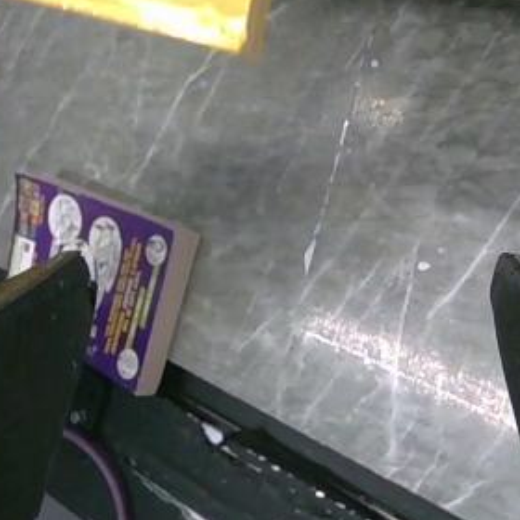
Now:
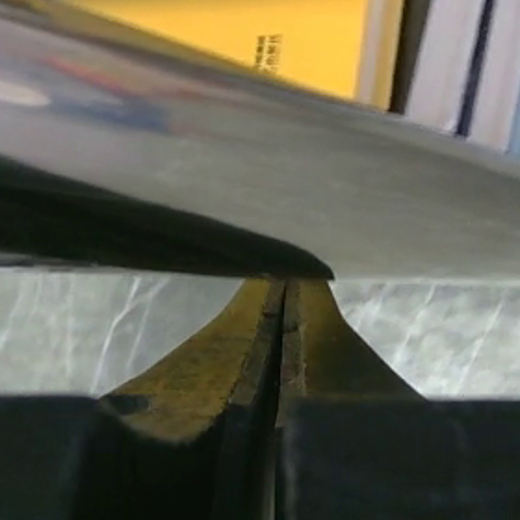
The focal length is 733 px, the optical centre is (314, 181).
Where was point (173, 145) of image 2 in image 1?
moved
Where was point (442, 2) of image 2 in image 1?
out of view
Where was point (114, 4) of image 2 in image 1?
out of view
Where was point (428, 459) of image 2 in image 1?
on the gripper
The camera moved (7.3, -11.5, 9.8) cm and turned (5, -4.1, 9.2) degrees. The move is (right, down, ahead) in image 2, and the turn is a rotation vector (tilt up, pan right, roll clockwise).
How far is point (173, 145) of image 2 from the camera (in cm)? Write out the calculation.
In image 1: it moved, so can't triangulate
Depth by eye ~ 6.2 cm
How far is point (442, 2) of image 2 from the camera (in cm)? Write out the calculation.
In image 1: out of view, so can't triangulate
Depth by eye ~ 14.3 cm
